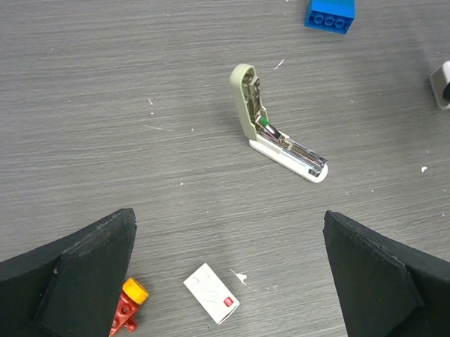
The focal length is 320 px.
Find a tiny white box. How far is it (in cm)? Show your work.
Location: (211, 293)
Edges: (194, 272), (229, 315)
Size in the image = sqrt((229 - 194)**2 + (315 - 272)**2) = 55 px
Actual size ~ 5.6 cm
Distance from the camera = focal length * actual size / size in the image = 320 * 5.6 / 55 = 32.6 cm
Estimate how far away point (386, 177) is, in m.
0.413
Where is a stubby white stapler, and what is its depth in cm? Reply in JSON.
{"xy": [270, 141], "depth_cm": 38.1}
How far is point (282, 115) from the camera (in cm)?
42.8
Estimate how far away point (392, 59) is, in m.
0.478
